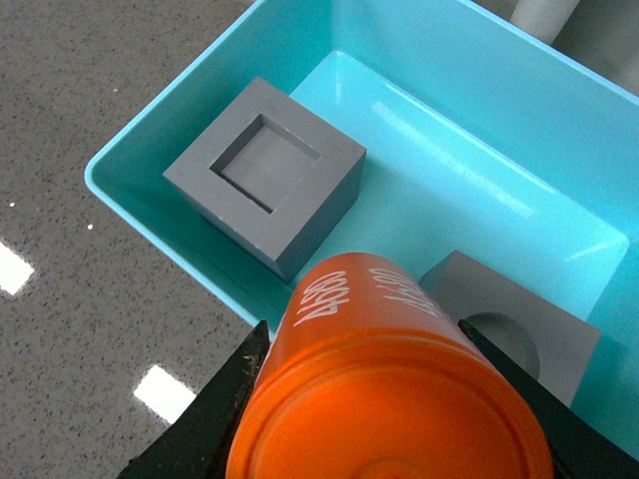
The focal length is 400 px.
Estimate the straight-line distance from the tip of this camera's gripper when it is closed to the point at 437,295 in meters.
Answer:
0.133

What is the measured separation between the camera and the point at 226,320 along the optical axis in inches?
11.72

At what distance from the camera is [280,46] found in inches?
11.53

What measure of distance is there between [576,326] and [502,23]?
18.6 centimetres

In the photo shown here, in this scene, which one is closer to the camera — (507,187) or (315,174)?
(315,174)

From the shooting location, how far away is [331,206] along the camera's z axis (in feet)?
0.847

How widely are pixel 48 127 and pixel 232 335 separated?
247 millimetres

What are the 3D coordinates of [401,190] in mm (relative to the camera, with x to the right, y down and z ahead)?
(66, -44, 321)

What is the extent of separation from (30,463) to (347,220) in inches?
11.21

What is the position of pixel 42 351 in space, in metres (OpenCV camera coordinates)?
(-0.207, 0.080, 0.294)

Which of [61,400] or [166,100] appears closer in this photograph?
[166,100]

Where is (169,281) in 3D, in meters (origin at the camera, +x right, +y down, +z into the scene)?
(-0.117, 0.029, 0.306)

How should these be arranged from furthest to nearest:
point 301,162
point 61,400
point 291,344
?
point 61,400 → point 301,162 → point 291,344

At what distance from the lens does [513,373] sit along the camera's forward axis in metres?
0.078

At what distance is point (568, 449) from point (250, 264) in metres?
0.259

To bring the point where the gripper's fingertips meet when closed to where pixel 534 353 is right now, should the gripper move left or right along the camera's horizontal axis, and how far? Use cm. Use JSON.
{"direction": "right", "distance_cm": 10.8}

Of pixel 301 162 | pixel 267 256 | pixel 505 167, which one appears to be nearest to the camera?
pixel 267 256

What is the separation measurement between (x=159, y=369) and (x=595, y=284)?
13.06 inches

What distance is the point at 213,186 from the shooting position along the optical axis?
23.8 cm

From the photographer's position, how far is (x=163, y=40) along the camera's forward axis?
1.200ft

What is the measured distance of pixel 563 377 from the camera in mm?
207

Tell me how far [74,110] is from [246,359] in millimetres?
363

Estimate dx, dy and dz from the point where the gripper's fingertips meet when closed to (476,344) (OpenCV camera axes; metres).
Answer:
(0.033, 0.004, 0.002)

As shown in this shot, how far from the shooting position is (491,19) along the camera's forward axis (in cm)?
24.3

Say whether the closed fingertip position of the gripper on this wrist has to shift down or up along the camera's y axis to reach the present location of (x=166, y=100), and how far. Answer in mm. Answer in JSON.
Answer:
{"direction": "up", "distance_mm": 108}

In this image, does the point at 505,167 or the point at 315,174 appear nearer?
the point at 315,174

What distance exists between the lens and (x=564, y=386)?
20.5cm
